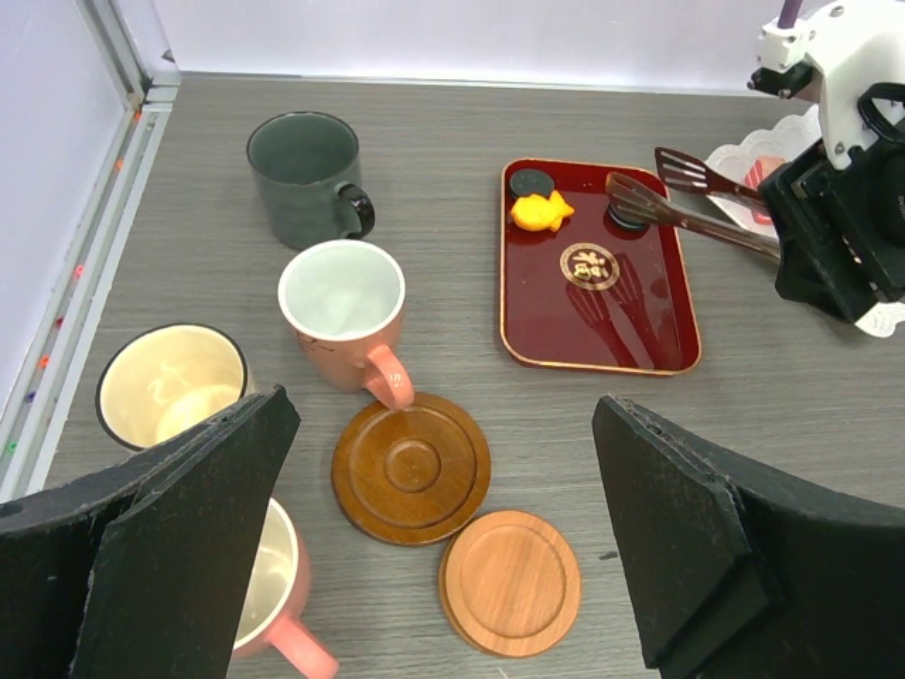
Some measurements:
left or right from the gripper to the dark mug @ (x=303, y=154): Left.
forward reach from the gripper tips to the cream mug @ (x=177, y=374): 14.2 centimetres.
tool tip to the pink mug @ (x=341, y=293): 27.6 centimetres.
the cream mug @ (x=177, y=374) left/right of gripper: Left.
